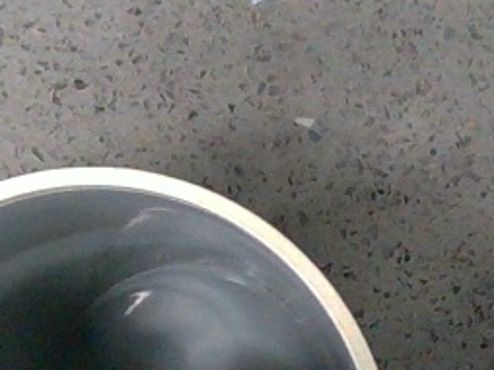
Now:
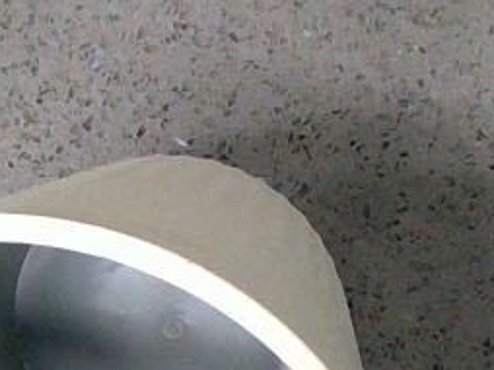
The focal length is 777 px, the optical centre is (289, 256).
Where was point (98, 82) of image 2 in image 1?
out of view
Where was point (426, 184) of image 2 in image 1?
out of view
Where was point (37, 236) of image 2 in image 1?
moved
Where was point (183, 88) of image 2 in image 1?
out of view
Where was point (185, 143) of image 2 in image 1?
out of view
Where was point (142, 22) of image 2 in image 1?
out of view
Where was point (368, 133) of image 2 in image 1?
out of view
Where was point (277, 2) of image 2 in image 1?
out of view
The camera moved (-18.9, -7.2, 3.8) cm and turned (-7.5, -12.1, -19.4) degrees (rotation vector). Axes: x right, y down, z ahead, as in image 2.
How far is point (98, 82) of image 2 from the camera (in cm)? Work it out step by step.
In image 1: out of view, so can't triangulate
Estimated depth ≈ 21.0 cm
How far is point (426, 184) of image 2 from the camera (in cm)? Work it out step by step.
In image 1: out of view, so can't triangulate
Estimated depth ≈ 19.3 cm
